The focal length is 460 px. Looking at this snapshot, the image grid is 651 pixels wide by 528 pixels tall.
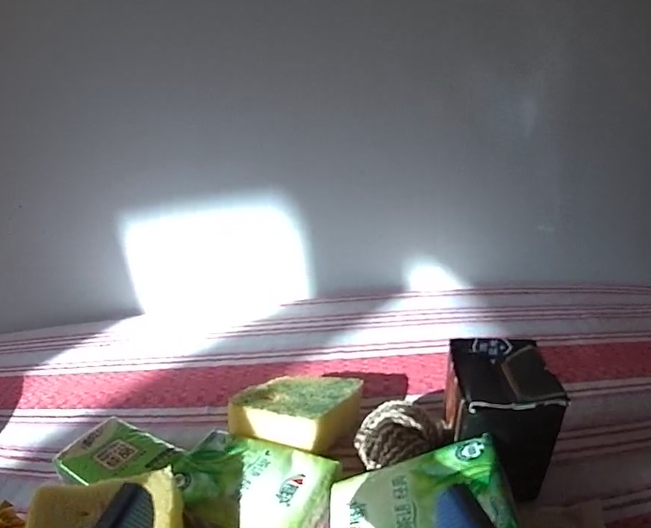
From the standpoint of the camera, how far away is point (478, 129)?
39.3 cm

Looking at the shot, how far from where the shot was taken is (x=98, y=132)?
15.12 inches

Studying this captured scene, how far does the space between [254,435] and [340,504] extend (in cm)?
6.4

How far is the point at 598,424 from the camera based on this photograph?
9.31 inches

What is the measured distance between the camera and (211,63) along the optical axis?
1.212 feet

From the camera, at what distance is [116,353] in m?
0.36

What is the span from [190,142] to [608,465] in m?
0.40

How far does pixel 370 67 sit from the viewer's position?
0.38 meters

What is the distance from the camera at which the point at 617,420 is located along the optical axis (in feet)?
0.78

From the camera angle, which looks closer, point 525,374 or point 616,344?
point 525,374

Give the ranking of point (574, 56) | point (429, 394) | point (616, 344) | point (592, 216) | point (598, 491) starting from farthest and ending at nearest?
point (592, 216)
point (574, 56)
point (616, 344)
point (429, 394)
point (598, 491)

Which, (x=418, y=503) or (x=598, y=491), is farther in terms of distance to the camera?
(x=598, y=491)

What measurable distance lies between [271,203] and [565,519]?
34.0cm

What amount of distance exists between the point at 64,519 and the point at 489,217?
0.41m

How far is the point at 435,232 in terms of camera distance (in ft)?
1.40

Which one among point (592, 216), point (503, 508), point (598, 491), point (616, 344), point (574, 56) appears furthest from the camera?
point (592, 216)

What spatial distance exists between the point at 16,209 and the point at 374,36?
1.258 feet

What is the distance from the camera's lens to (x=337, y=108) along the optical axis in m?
0.39

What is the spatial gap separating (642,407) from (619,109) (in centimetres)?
29.9

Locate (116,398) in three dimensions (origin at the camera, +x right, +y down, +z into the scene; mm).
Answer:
(-151, 92, 298)

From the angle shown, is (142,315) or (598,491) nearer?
(598,491)

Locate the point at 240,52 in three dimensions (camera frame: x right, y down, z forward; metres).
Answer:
(-0.068, -0.189, 0.367)

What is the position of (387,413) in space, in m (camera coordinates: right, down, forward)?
(0.030, 0.071, 0.210)
